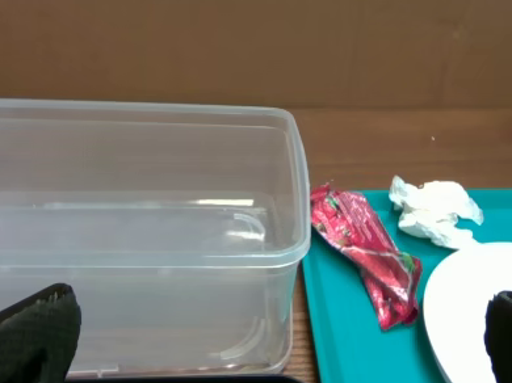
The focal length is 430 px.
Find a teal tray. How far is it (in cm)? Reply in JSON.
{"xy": [372, 360], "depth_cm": 27.4}
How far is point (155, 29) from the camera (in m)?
0.555
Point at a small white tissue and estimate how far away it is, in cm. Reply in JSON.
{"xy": [436, 202], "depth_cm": 38.1}
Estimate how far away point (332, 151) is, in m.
0.519
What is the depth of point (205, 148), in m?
0.367
